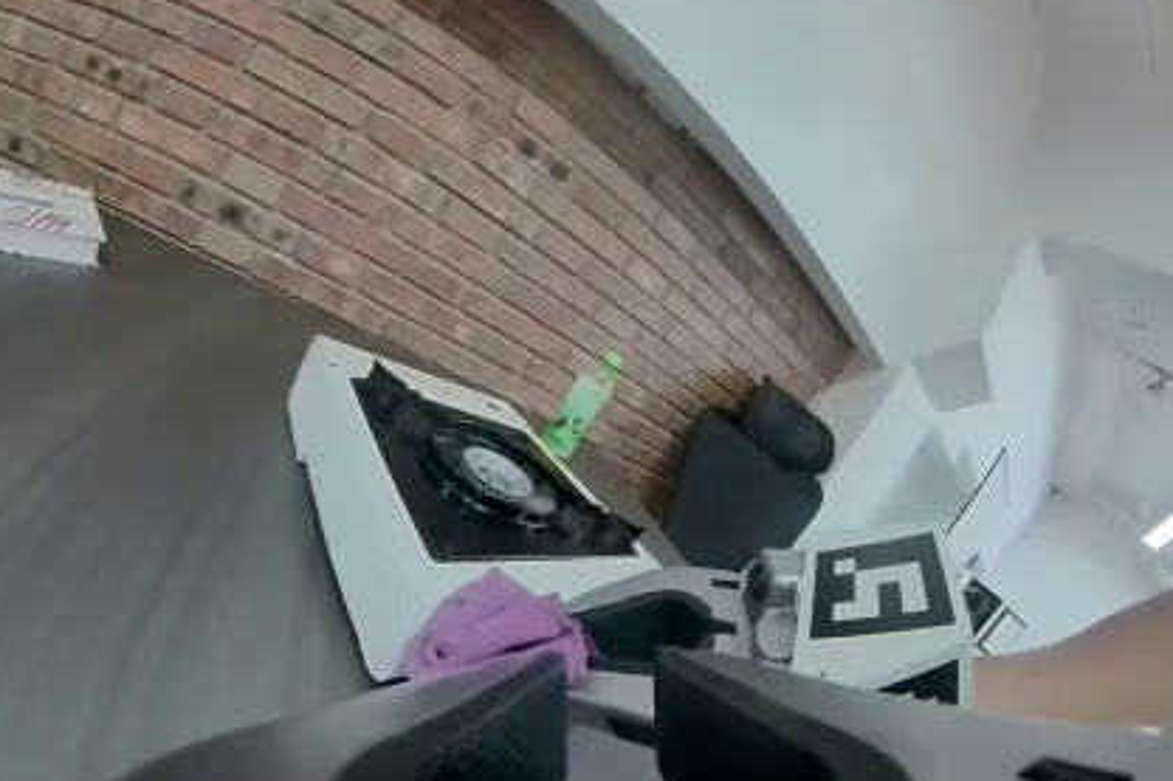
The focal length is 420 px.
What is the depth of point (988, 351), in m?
1.010
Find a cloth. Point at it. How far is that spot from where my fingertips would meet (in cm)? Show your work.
Where the fingertips would meet: at (631, 645), depth ≈ 11.0 cm
Cloth: at (489, 624), depth ≈ 17.9 cm
Forward = object depth - fingertip depth = 17.9 - 11.0 = 6.9 cm
Right of the fingertips ≈ -5.8 cm
Down from the fingertips ≈ 2.5 cm
Distance = √(forward² + right² + down²) = √(6.9² + (-5.8)² + 2.5²) = 9.4 cm
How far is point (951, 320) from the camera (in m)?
1.042
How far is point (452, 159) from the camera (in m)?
0.638
